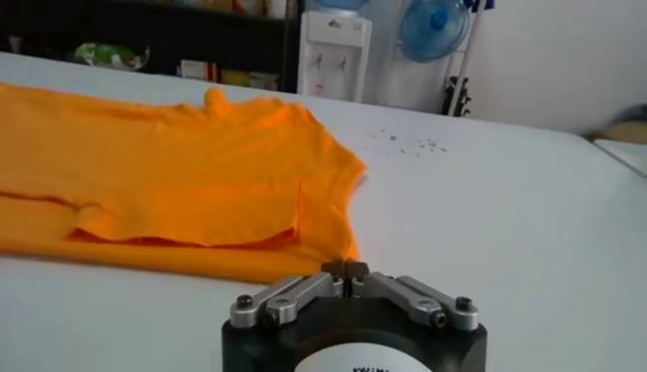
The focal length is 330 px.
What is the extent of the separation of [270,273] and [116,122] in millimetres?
323

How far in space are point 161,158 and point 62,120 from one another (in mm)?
166

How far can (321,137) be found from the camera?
16.54 inches

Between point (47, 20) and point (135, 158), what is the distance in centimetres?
218.1

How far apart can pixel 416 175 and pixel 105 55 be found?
1.88 m

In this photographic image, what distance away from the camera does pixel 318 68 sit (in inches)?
58.13

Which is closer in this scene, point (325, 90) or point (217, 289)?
point (217, 289)

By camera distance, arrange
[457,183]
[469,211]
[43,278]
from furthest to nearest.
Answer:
[457,183]
[469,211]
[43,278]

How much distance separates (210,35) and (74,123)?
1.58 m

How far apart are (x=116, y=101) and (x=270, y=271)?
0.37m

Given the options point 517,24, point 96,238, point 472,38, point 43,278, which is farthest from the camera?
point 517,24

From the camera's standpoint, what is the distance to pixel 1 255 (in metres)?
0.21

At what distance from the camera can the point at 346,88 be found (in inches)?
60.30

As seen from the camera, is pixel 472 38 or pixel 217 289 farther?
pixel 472 38

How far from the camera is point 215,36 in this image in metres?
1.76

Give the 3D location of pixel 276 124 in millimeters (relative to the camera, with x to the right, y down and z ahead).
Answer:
(-70, -85, 452)

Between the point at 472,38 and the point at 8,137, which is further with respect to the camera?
the point at 472,38

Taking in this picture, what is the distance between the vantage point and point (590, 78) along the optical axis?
174.1cm

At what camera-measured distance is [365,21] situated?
1363 millimetres

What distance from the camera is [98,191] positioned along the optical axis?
28.0 cm

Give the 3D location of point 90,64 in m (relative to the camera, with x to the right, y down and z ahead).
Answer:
(-1.202, -0.624, 1.663)

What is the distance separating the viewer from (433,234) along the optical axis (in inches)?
11.22

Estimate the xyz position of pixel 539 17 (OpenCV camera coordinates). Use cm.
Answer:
(105.0, -84.0, 162.5)
